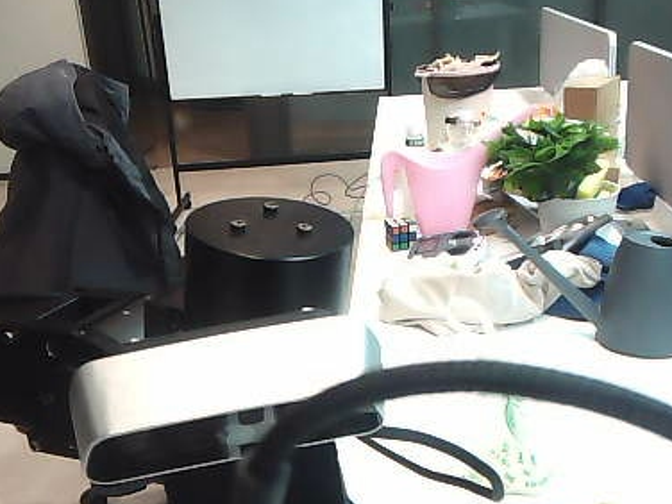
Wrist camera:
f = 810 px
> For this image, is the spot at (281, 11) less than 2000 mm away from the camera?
No.
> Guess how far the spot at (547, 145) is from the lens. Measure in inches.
Looks like 62.2 in.
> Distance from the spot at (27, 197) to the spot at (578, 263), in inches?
That's roughly 43.2 in.
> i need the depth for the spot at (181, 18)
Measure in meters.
Somewhere near 3.740 m.
